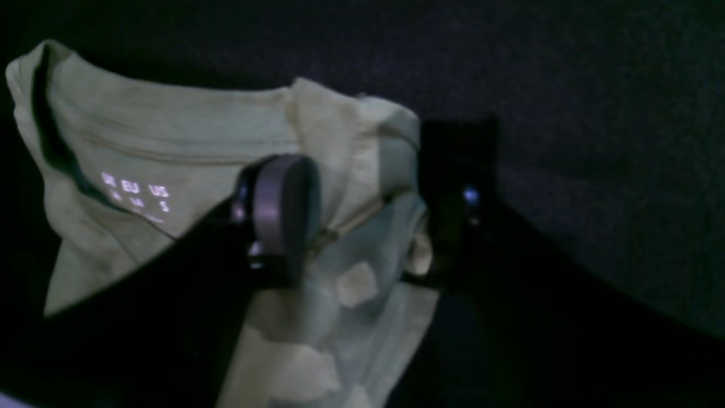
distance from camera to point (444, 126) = 4.3 in
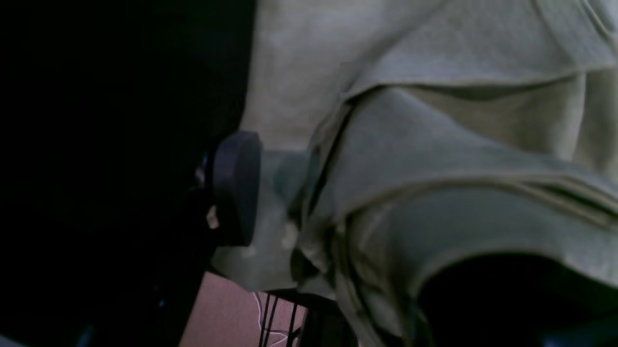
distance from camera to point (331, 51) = 5.1 in
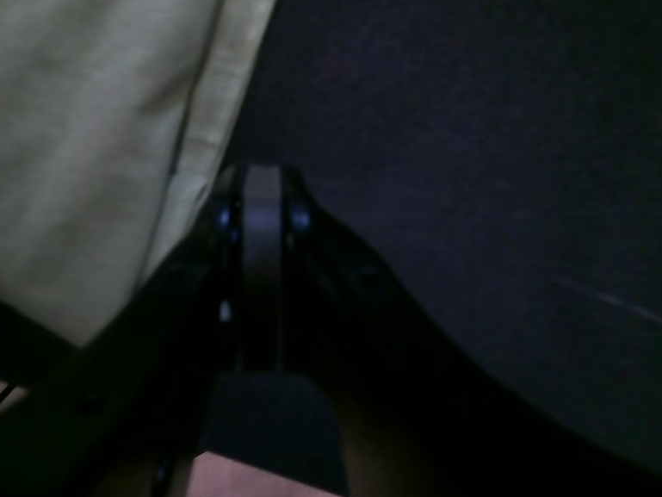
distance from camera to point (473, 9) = 6.2 in
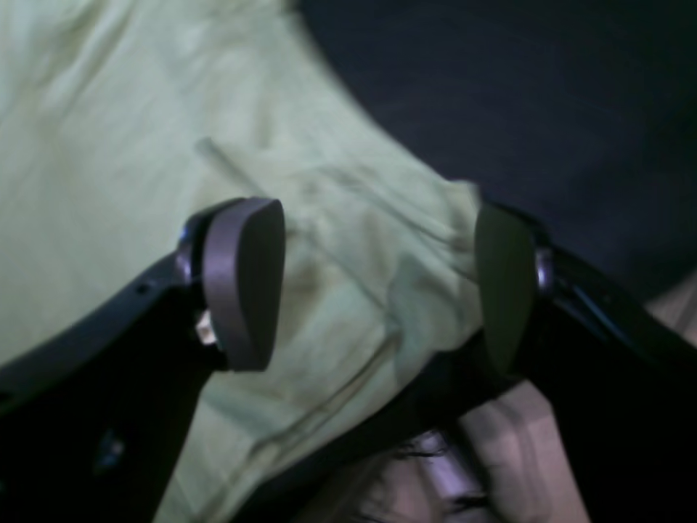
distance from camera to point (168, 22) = 9.4 in
